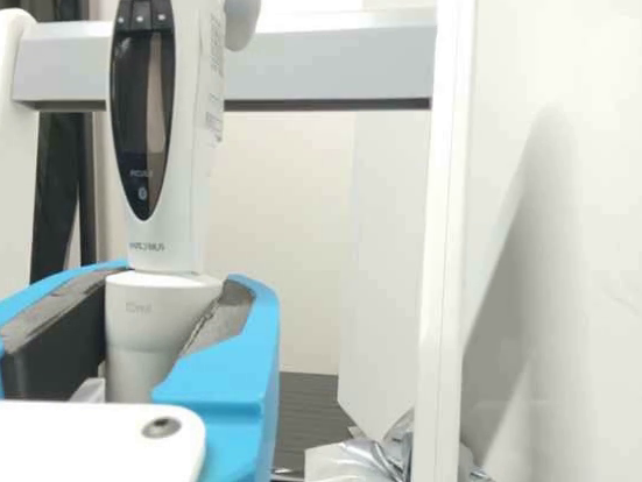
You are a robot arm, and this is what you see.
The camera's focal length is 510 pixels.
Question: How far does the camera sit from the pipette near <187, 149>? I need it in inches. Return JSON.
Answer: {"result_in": 5}

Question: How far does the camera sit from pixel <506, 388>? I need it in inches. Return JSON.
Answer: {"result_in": 12}

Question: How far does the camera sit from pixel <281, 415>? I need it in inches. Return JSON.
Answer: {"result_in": 24}

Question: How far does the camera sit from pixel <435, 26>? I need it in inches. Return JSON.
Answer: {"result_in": 10}

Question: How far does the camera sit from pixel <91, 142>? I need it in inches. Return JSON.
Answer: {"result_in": 41}

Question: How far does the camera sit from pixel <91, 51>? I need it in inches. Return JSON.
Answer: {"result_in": 12}

